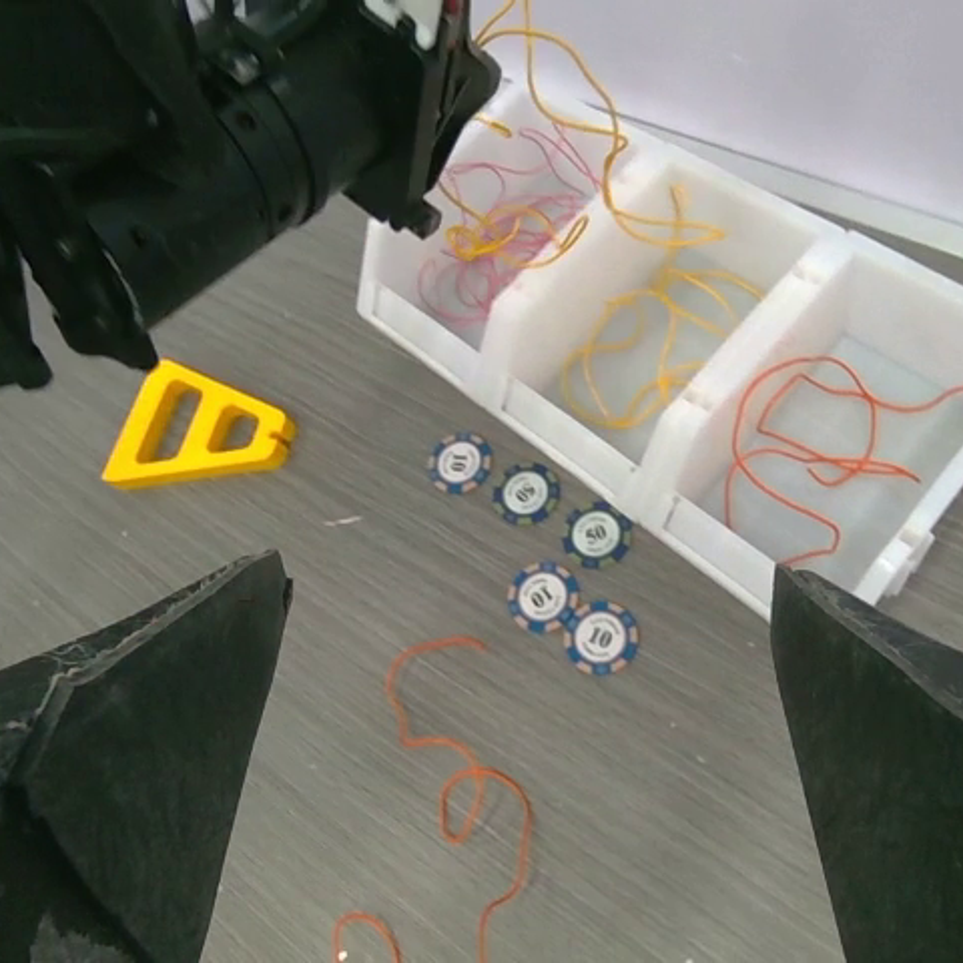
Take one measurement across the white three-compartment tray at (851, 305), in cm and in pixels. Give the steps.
Actual size ≈ 18.5 cm
Edges: (584, 481), (789, 204)
Apparent size = √((789 - 584)² + (481 - 204)²) = 345 px
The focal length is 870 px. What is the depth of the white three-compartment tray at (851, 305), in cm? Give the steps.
Distance = focal length · actual size / apparent size = 870 · 18.5 / 345 = 46.7 cm
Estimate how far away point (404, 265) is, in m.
0.555
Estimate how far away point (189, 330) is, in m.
0.642
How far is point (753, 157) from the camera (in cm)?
60.1
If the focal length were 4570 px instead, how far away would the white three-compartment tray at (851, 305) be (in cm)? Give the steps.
Distance = focal length · actual size / apparent size = 4570 · 18.5 / 345 = 245.1 cm
